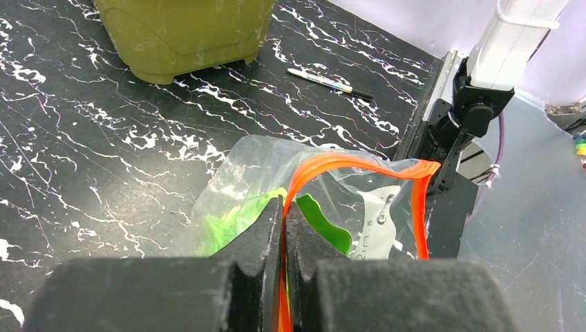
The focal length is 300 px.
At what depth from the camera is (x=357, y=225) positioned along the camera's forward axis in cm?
40.9

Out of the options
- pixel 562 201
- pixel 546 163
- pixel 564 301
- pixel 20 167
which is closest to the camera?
pixel 20 167

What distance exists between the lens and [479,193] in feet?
1.610

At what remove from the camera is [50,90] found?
1.369 ft

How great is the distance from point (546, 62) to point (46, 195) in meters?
0.897

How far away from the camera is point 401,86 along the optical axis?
23.08 inches

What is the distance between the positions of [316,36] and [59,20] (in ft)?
1.488

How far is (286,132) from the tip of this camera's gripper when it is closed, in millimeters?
328

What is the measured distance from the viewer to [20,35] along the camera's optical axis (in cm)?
45.5

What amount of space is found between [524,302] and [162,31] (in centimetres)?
60.5

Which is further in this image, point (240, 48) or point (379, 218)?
point (240, 48)

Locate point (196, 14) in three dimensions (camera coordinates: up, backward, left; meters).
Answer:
(0.195, -0.375, 0.115)

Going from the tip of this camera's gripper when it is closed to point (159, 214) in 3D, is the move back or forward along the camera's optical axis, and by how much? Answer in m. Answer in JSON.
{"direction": "forward", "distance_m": 0.215}

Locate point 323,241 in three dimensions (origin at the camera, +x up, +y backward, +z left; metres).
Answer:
(-0.022, -0.092, -0.011)

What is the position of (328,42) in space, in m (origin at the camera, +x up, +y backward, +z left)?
(0.257, -0.606, -0.083)

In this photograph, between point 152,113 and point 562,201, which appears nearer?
point 152,113

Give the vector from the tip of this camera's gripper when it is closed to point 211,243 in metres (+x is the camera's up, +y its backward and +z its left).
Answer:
(-0.072, -0.211, 0.090)

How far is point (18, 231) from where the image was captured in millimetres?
323

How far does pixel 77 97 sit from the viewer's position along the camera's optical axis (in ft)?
1.380

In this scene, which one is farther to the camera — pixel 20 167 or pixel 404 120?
pixel 404 120

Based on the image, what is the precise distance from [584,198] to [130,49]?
79.4cm

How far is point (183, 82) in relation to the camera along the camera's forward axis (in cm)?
47.5

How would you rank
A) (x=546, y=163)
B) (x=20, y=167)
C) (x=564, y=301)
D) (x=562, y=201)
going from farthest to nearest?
(x=546, y=163) > (x=562, y=201) > (x=564, y=301) > (x=20, y=167)

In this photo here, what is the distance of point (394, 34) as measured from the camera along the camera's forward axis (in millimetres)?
673

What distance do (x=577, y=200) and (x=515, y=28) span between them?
0.393 m

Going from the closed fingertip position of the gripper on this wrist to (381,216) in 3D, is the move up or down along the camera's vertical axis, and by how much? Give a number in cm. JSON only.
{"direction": "down", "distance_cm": 4.8}

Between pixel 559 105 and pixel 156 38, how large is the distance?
2.682 feet
